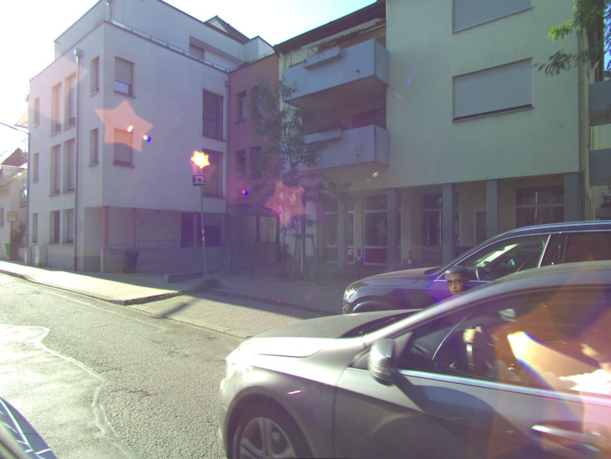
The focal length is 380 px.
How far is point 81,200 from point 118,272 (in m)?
3.60

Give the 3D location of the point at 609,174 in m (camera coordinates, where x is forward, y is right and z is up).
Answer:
(15.26, 12.42, 2.19)

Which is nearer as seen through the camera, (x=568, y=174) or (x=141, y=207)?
(x=568, y=174)

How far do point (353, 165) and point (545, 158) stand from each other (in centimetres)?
579

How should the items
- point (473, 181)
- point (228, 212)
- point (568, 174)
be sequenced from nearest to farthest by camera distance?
point (568, 174) → point (473, 181) → point (228, 212)

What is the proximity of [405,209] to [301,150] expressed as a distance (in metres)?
4.86

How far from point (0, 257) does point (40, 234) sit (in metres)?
10.4

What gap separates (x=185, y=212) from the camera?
20.3 meters

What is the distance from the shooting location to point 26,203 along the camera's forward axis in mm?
21373

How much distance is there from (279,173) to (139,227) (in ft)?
30.3

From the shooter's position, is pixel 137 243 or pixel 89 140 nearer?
pixel 89 140

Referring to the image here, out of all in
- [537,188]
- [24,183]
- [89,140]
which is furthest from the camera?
[24,183]

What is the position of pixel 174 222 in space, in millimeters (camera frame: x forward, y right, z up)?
(19898, -6773, 363)

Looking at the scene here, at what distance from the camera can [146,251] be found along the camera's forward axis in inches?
669

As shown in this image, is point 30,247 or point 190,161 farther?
point 30,247

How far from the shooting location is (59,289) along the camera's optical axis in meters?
12.5

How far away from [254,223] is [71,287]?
41.9 feet

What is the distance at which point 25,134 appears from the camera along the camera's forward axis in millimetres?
21353

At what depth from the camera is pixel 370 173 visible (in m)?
13.6

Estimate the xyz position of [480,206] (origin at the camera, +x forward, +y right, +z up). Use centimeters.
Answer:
(1321, 615, 79)

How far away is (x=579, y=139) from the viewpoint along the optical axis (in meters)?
9.75

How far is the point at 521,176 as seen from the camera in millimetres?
10828

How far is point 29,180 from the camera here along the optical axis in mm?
21436
